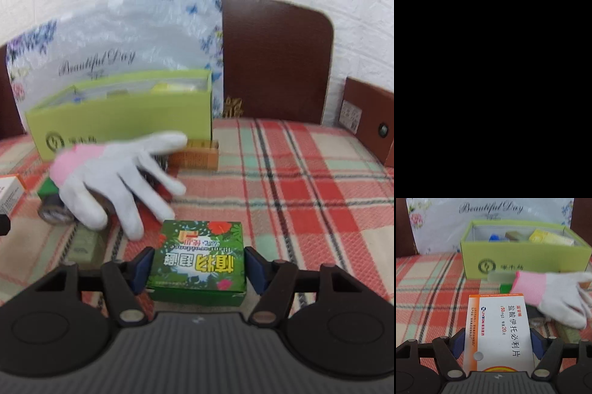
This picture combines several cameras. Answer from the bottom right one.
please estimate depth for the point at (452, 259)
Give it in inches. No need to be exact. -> Roughly 15 in from the viewpoint.
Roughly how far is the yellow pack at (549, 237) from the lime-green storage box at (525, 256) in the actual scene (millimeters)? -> The distance is about 127 mm.
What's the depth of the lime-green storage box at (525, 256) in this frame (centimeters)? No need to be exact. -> Somewhere near 28 cm.
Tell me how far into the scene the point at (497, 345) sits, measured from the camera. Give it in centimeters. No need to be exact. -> 13 cm or so.
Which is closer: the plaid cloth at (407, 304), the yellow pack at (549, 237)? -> Should be the plaid cloth.
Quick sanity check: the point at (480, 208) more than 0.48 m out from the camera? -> no
